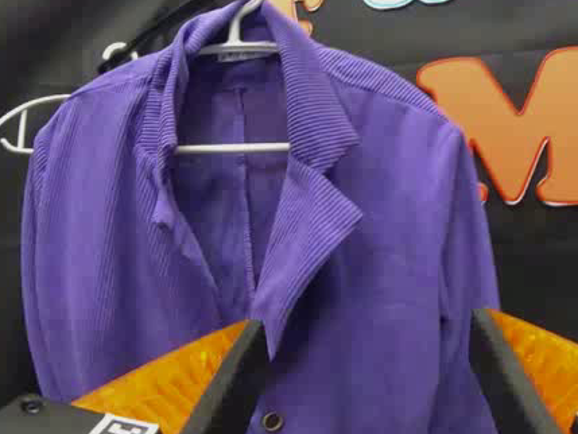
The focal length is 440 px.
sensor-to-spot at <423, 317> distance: 34.3 centimetres
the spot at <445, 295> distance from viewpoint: 34.2 centimetres
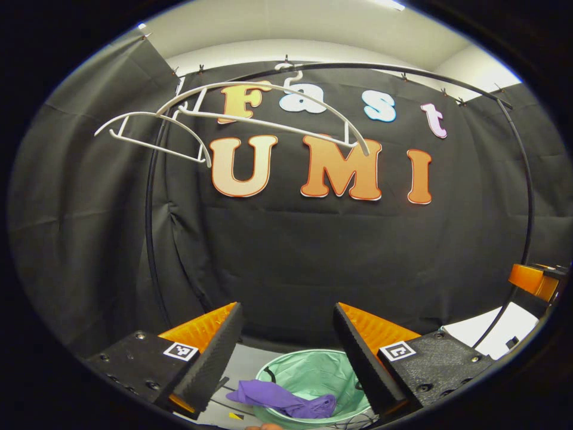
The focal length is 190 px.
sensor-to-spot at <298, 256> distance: 81.2 centimetres
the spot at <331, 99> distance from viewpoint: 76.2 centimetres
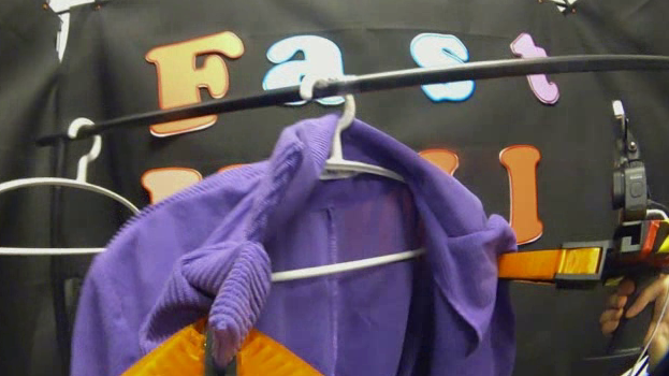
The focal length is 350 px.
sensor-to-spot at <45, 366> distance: 49.8 centimetres
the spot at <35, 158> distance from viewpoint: 60.8 centimetres
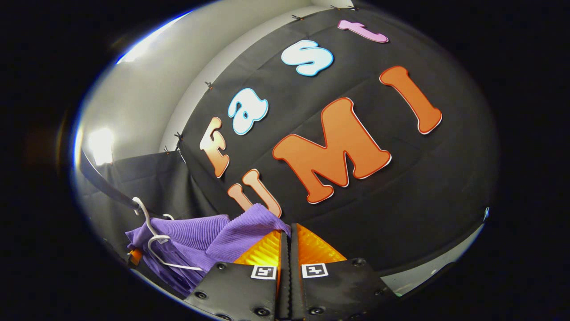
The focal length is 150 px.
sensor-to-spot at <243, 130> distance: 67.3 centimetres
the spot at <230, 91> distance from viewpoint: 69.3 centimetres
